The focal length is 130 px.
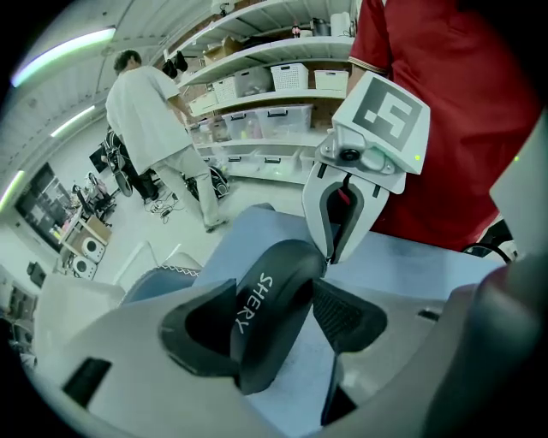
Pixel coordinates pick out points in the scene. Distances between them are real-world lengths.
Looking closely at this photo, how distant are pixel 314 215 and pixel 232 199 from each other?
4.917 feet

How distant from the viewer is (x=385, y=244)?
0.536ft

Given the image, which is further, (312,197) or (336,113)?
(312,197)

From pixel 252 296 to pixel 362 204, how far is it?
139 mm

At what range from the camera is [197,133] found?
1.355m

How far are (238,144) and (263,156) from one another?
1.012 ft

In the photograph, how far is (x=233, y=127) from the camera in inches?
45.48

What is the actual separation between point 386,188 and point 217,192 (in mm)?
1621

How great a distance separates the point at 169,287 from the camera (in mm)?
146

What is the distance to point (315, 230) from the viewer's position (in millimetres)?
137

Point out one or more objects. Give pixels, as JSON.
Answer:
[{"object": "dark glasses case", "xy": [276, 295]}]

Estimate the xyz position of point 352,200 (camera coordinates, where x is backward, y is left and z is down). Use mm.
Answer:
(-135, -88, -19)

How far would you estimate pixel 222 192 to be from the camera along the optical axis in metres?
1.518

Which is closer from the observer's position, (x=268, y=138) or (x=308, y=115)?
(x=308, y=115)

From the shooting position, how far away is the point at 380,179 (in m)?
0.110

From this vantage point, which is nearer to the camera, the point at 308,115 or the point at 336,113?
the point at 336,113

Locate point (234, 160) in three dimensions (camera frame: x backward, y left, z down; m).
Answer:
(-1.472, 0.507, -0.700)

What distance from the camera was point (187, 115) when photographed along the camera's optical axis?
1.281 m
